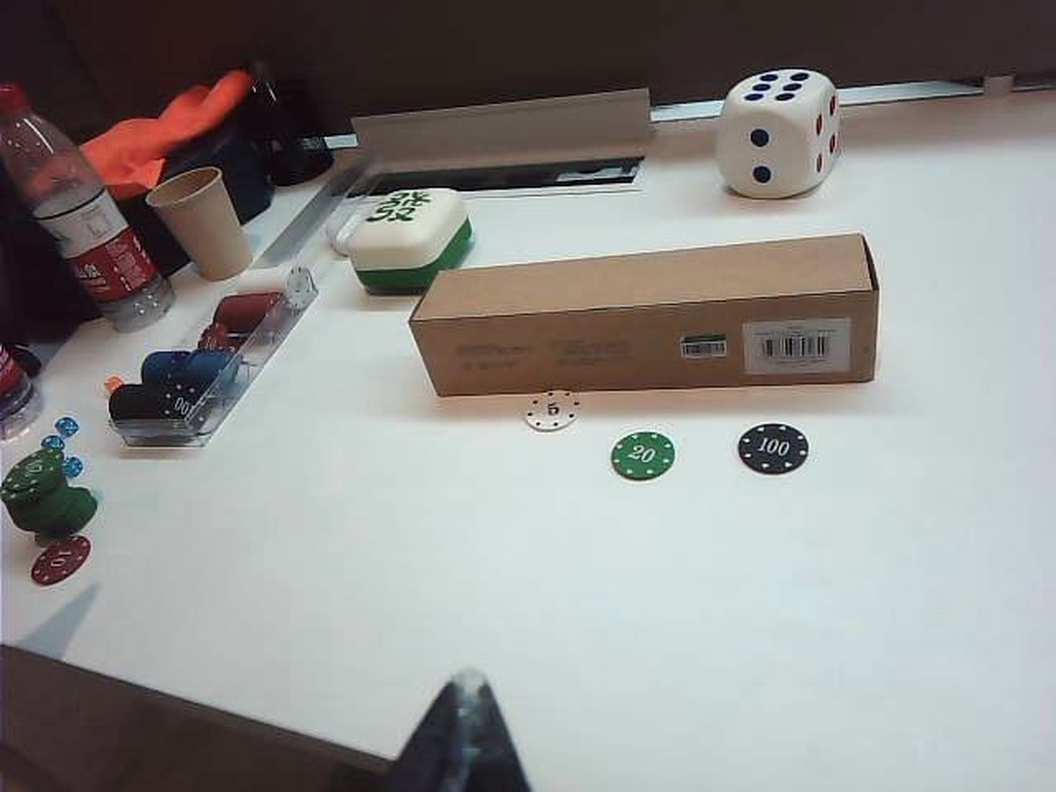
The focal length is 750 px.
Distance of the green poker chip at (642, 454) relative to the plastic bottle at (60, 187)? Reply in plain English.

Best guess: 55.9 centimetres.

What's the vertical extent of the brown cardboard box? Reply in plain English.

It stands 6.7 centimetres high.

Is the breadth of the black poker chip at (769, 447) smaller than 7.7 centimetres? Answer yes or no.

yes

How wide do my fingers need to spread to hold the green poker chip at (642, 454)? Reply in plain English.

It's about 3.8 centimetres across.

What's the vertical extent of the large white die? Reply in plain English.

I'd say 8.1 centimetres.

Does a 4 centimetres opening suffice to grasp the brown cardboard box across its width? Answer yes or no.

no

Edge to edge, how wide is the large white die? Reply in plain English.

That'd be about 9.9 centimetres.

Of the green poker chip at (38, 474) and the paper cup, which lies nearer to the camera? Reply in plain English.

That would be the green poker chip.

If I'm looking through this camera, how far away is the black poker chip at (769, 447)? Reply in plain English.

Maybe 43.8 centimetres.

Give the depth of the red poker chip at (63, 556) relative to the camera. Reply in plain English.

It's about 50.3 centimetres away.

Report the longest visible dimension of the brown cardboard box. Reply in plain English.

Around 28.9 centimetres long.

